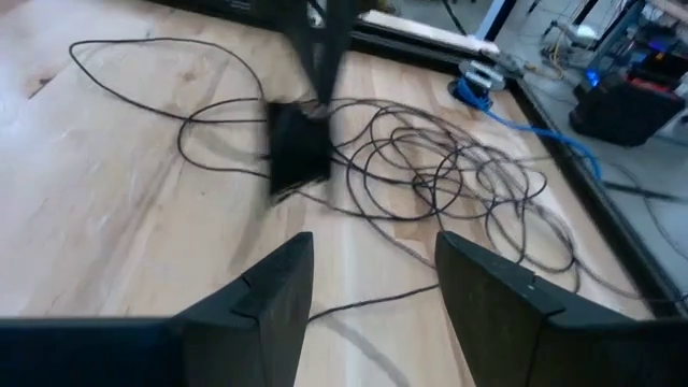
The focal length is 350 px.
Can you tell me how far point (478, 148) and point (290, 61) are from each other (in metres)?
0.249

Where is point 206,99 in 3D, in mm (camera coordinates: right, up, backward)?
(-134, 90, -340)

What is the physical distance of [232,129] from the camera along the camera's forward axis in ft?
1.047

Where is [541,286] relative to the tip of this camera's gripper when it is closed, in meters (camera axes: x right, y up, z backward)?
(0.029, -0.001, 0.040)

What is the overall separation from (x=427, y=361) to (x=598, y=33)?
4154 mm

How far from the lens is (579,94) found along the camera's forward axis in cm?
265.6

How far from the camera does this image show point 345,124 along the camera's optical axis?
36.8 cm

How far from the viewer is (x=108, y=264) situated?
20.9 centimetres

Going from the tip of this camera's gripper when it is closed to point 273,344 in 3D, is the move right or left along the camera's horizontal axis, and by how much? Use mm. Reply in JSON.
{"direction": "left", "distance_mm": 24}

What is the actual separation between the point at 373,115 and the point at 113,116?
0.251 m

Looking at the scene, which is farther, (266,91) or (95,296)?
(266,91)

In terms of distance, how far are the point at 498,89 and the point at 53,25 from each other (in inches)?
20.75

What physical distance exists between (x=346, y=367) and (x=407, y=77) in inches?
15.36

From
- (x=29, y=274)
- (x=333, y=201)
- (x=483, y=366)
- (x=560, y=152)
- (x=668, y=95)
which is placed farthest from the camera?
(x=668, y=95)

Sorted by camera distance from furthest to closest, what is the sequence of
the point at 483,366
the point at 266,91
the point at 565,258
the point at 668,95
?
the point at 668,95, the point at 266,91, the point at 565,258, the point at 483,366

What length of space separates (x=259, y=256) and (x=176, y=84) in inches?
8.41

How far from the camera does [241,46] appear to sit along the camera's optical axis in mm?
425

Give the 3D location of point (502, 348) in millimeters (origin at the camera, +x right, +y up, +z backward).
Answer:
(33, -33, -72)

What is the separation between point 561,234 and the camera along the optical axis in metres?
0.331

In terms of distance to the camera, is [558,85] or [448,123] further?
[558,85]

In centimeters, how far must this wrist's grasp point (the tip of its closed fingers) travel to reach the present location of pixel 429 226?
20.0

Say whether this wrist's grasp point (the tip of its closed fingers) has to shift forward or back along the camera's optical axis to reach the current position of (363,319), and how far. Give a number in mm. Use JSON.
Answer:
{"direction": "forward", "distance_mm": 117}

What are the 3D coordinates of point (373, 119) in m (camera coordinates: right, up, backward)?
(0.034, 0.078, -0.383)

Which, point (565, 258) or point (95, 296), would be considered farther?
point (565, 258)

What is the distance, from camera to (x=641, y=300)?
0.298 metres

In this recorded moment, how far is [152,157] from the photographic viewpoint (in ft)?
0.898

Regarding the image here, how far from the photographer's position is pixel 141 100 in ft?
1.033
